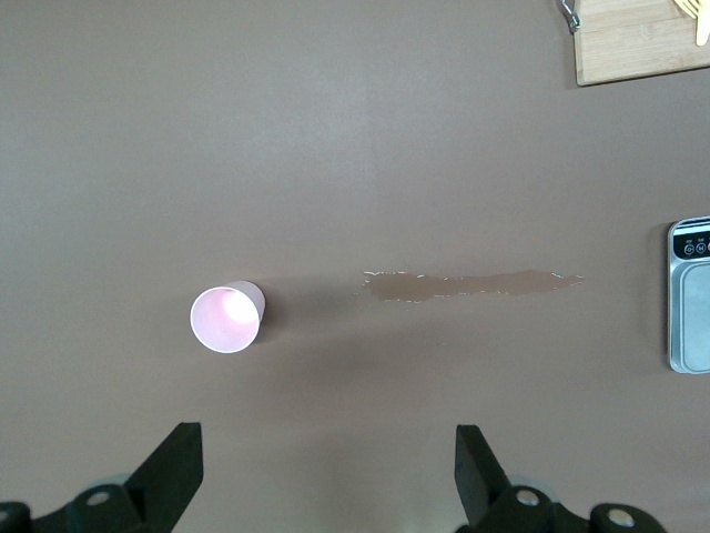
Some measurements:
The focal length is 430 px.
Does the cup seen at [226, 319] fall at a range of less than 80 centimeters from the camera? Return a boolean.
True

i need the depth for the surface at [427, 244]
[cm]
54.3 centimeters

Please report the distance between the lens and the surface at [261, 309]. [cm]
51.0 centimeters

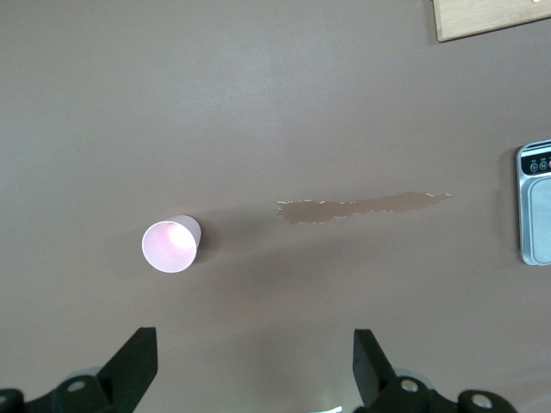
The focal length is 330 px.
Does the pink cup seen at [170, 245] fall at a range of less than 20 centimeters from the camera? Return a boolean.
False

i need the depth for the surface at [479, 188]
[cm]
53.9 centimeters

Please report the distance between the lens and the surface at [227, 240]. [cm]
55.2 centimeters

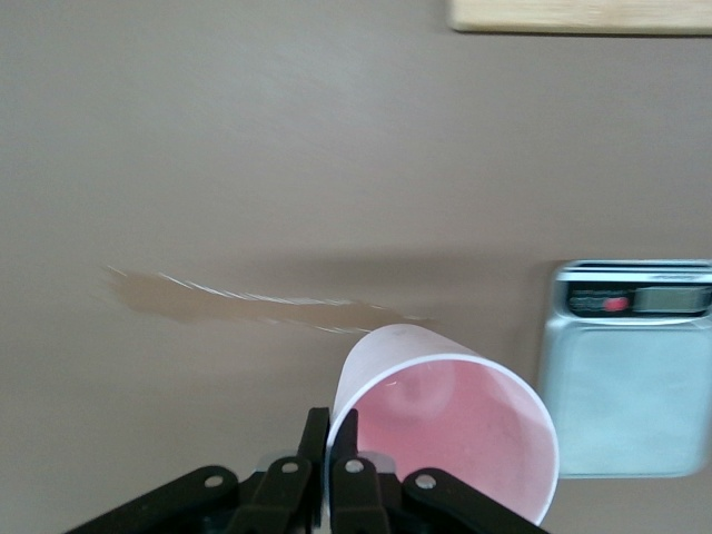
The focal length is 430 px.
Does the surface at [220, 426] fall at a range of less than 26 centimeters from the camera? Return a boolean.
False

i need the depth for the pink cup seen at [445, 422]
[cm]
20.6 centimeters

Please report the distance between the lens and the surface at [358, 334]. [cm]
38.3 centimeters

